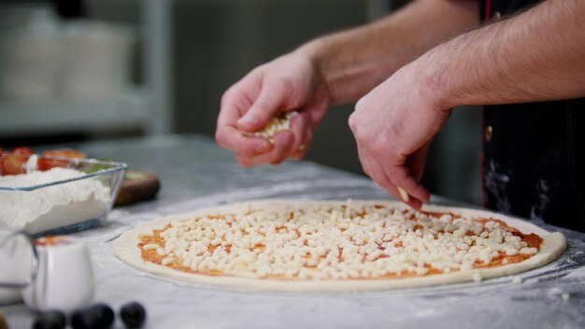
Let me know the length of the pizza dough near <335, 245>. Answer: 41.4 cm
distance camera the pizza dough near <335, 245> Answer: 110.2 cm
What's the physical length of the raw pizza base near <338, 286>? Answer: 38.7 cm
